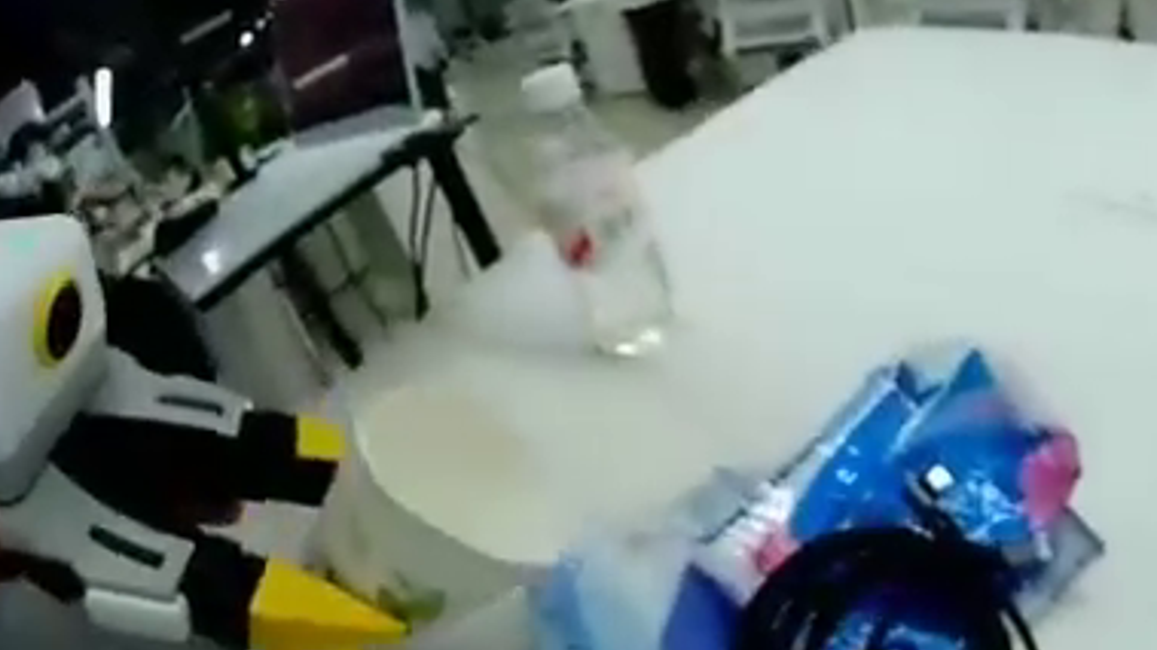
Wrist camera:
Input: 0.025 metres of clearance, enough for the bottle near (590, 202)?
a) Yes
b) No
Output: b) No
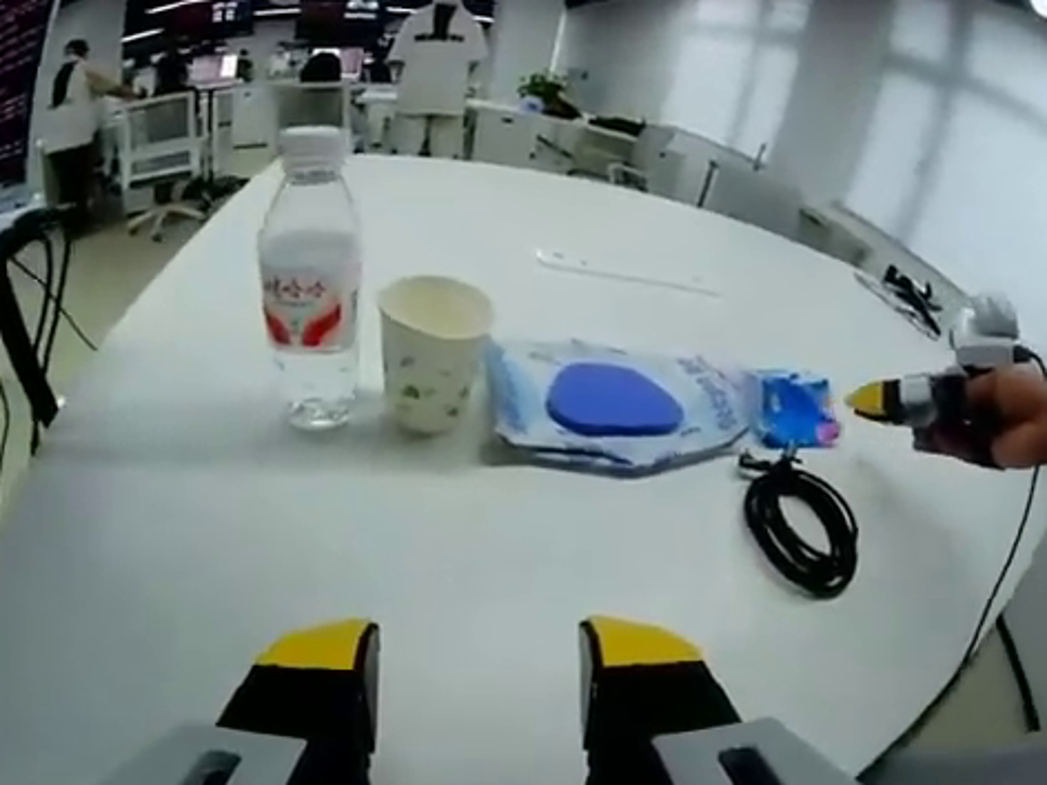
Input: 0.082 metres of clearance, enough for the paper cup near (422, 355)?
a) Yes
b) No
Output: a) Yes
